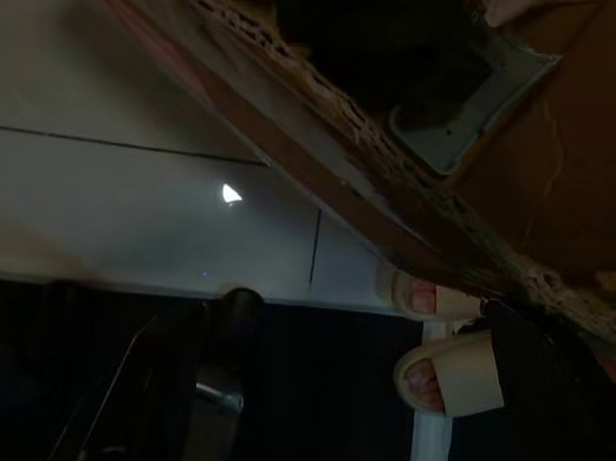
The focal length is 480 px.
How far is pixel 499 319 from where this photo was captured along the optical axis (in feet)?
0.31

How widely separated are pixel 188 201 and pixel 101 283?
0.16 m

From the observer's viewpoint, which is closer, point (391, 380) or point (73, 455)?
point (73, 455)

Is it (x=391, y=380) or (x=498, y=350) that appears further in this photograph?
(x=391, y=380)

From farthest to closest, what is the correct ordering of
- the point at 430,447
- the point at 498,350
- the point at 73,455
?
the point at 430,447, the point at 498,350, the point at 73,455

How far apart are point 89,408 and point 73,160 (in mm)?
660

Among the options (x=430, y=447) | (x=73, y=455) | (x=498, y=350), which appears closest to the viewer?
(x=73, y=455)

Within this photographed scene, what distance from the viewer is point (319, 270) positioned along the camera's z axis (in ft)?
2.17

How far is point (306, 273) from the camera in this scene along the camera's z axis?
66.0cm

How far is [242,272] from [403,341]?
0.24 m

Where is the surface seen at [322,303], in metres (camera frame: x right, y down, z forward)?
(0.019, 0.100, 0.657)

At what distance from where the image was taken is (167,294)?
648mm

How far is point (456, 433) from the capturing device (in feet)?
2.11

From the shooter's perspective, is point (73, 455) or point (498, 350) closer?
point (73, 455)

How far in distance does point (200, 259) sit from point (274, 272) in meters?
0.10

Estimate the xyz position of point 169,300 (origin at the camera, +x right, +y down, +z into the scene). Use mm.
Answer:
(-188, 96, 648)

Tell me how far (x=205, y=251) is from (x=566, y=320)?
60.4 cm

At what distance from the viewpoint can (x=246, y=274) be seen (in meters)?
0.66

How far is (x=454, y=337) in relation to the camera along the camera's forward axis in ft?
2.08

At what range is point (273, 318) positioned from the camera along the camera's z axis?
655mm

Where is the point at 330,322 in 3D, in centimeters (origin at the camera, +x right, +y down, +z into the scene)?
(3.1, 12.6, 65.6)

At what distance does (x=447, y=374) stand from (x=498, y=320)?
1.793 ft

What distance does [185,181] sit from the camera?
25.95 inches
